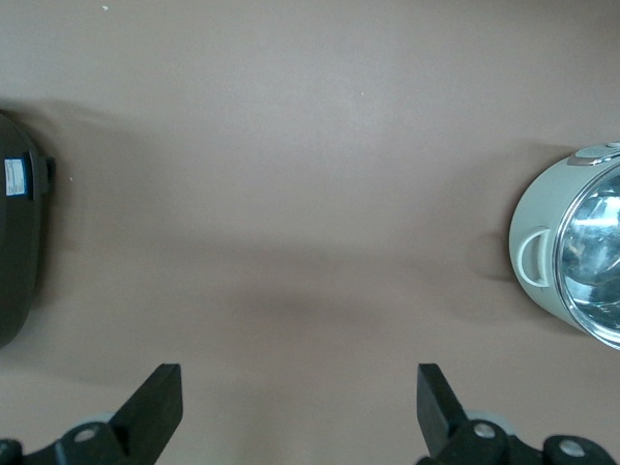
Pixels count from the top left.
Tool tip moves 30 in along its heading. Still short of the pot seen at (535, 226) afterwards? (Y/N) N
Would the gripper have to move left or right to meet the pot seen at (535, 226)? Right
